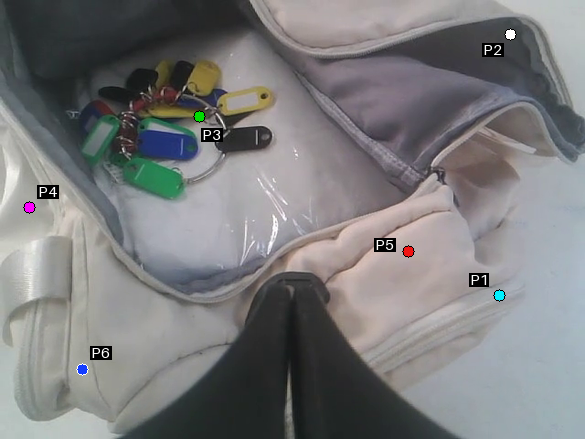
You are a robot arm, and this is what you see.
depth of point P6 22.3 centimeters.
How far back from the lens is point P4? 30.7 centimeters.
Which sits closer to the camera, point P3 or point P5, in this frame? Point P5.
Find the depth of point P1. 21.6 centimeters.
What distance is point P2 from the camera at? 35.8 centimeters.
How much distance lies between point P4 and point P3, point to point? 15.1 centimeters.
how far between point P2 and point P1 23.8 centimeters.
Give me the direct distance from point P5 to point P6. 17.0 centimeters.
